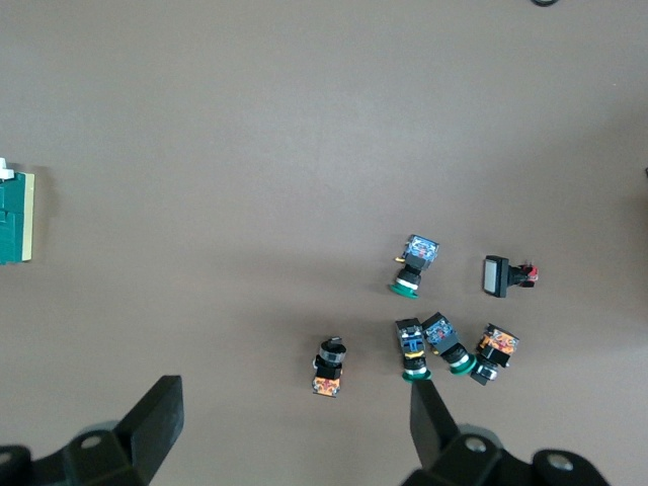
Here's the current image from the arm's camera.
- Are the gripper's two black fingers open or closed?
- The gripper is open.
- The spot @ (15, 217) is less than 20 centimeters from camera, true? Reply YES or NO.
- NO.
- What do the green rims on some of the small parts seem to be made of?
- Plastic
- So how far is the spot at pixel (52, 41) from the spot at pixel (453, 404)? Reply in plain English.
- approx 72.4 centimeters
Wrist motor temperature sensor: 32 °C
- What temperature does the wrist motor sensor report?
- 32 °C
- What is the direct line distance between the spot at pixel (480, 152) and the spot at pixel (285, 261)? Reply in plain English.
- It's about 29.1 centimeters.
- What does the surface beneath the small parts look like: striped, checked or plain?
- Plain
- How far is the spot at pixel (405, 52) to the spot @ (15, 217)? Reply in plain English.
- Around 54.6 centimeters, point to point.
